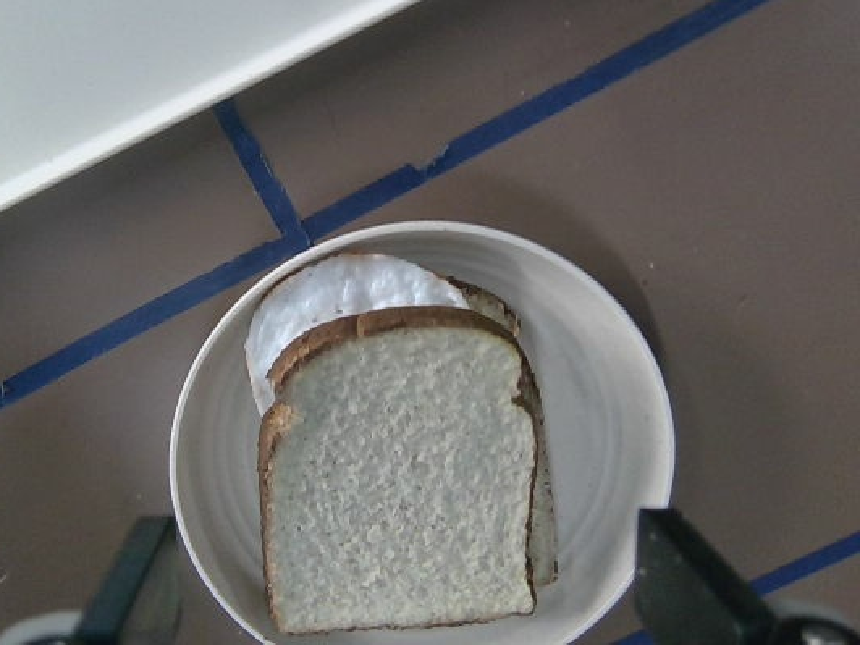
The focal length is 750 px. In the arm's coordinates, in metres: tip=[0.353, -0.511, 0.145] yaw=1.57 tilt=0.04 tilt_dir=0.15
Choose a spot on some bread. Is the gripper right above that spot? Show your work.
Bread: at (398, 455)
Spot straight below the gripper: (378, 378)
Error right in the image: about 0.007 m
Error up in the image: about -0.032 m
Image right, in the arm's axes = (cos(yaw), sin(yaw)) = (cos(1.57), sin(1.57)) = (0.001, 1.000)
Image up, in the arm's axes = (-sin(yaw), cos(yaw)) = (-1.000, 0.001)
Move = error right * image right + error up * image up = 0.007 * (0.001, 1.000) + (-0.032) * (-1.000, 0.001) = (0.032, 0.007) m
Goal = tip + move = (0.353, -0.511) + (0.032, 0.007) = (0.385, -0.504) m
Length of the move = sqrt(0.032^2 + 0.007^2) = 0.033 m
Lined up (within 0.02 m)? 0.033 >= 0.02, so no
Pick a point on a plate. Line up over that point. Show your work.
Plate: at (607, 403)
Spot straight below the gripper: (378, 378)
Error right in the image: about 0.093 m
Error up in the image: about -0.024 m
Image right, in the arm's axes = (cos(yaw), sin(yaw)) = (cos(1.57), sin(1.57)) = (0.001, 1.000)
Image up, in the arm's axes = (-sin(yaw), cos(yaw)) = (-1.000, 0.001)
Move = error right * image right + error up * image up = 0.093 * (0.001, 1.000) + (-0.024) * (-1.000, 0.001) = (0.024, 0.093) m
Goal = tip + move = (0.353, -0.511) + (0.024, 0.093) = (0.377, -0.418) m
Length of the move = sqrt(0.024^2 + 0.093^2) = 0.096 m
Already lined up (within 0.02 m)? 0.096 >= 0.02, so no
